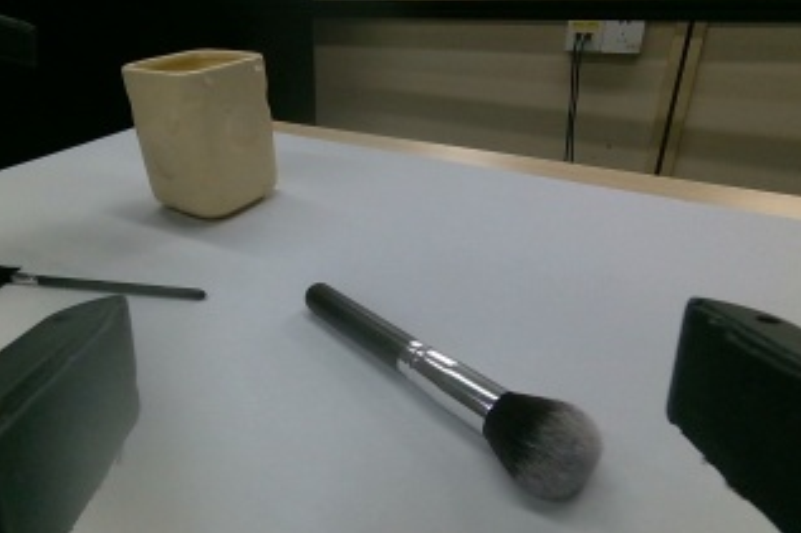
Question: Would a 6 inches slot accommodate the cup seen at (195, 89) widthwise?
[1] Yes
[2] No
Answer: 1

